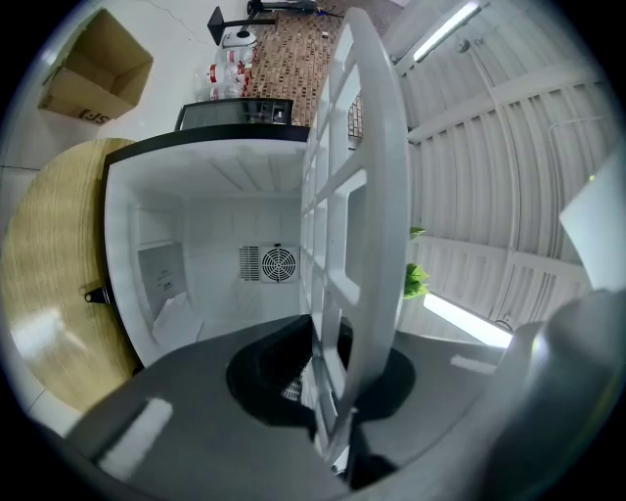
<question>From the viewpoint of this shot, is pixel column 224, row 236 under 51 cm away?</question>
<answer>yes</answer>
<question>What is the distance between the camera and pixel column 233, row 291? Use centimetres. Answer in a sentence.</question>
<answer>In this image, the depth of pixel column 233, row 291 is roughly 21.9 cm.</answer>
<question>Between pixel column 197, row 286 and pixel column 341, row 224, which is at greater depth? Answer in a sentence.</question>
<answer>Of pixel column 197, row 286 and pixel column 341, row 224, the more remote from the camera is pixel column 197, row 286.</answer>
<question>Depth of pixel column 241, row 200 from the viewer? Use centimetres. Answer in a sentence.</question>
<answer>From the lens, pixel column 241, row 200 is about 20.8 cm away.</answer>
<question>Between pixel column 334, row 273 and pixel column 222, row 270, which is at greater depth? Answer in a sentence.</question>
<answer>Between pixel column 334, row 273 and pixel column 222, row 270, the object deeper in the scene is pixel column 222, row 270.</answer>
